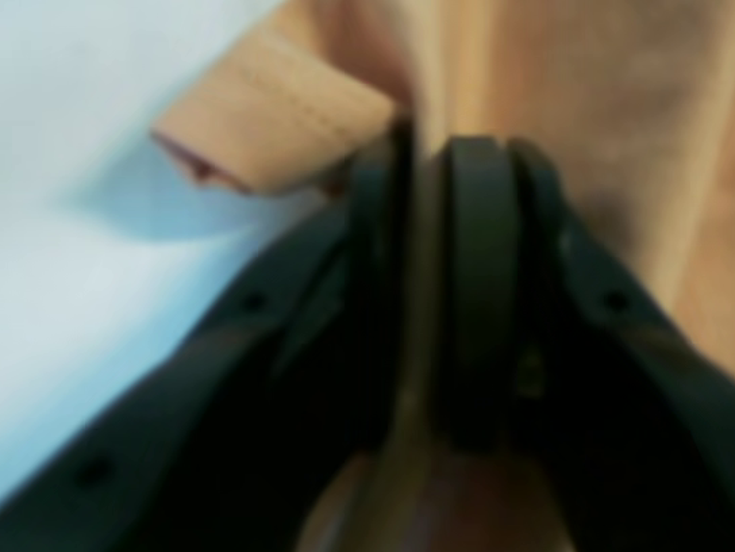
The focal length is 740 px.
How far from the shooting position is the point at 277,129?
4.65 inches

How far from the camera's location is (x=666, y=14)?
127 millimetres

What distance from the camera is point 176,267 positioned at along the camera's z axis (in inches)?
5.08

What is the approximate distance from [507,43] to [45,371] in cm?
9.7

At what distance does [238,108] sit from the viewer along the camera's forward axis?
0.389 feet

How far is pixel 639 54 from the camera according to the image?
12.6cm

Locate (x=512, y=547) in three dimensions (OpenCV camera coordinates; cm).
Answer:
(2.1, 3.9, 10.7)

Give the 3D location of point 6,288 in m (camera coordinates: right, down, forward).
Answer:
(-0.060, 0.002, 0.129)

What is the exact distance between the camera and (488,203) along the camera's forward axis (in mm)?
97

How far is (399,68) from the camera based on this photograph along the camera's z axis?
0.121 meters

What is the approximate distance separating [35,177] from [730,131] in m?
0.126

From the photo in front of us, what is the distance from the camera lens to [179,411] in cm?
7.1

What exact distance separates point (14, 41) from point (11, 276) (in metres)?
0.043

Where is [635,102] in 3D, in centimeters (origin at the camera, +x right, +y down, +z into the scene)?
(4.8, -3.1, 12.5)

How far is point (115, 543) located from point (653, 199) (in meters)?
0.097

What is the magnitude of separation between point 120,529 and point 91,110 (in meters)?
0.095

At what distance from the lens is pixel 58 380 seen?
12.6 centimetres
